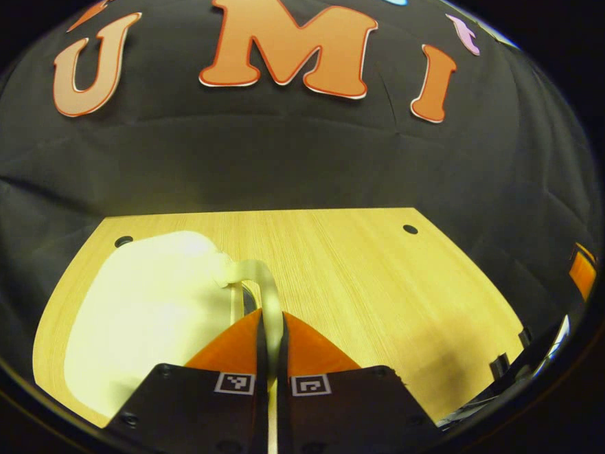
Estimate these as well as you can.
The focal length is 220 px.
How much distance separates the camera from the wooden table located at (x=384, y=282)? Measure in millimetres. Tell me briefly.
Somewhere near 442 mm.

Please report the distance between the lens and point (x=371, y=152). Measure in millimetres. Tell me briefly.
527 mm from the camera.

